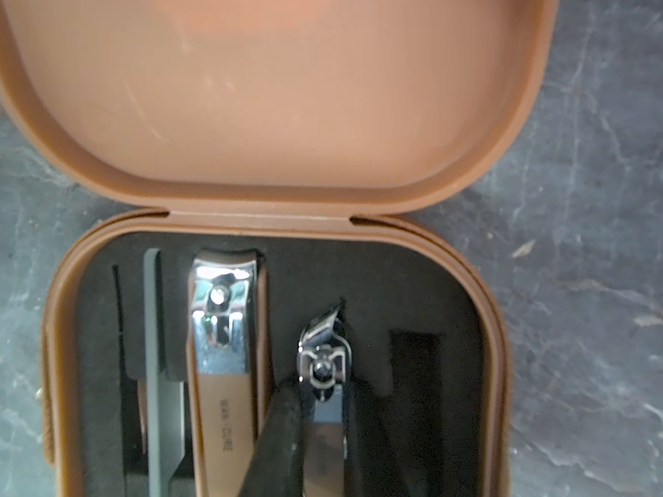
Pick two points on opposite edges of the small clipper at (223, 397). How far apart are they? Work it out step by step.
Physical span ≈ 1.6 cm
Edge pixels: (190, 397), (254, 398)
Span in pixels = sqrt((254 - 190)^2 + (398 - 397)^2) = 64 px
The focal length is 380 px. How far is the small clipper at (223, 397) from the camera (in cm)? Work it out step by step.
Distance from the camera = focal length * physical span / span in pixels = 380 * 1.6 / 64 = 9.5 cm
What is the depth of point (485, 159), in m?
0.075
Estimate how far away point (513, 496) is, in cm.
10.1
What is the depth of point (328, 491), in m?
0.095
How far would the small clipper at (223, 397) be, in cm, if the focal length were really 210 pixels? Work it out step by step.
Distance from the camera = focal length * physical span / span in pixels = 210 * 1.6 / 64 = 5.2 cm
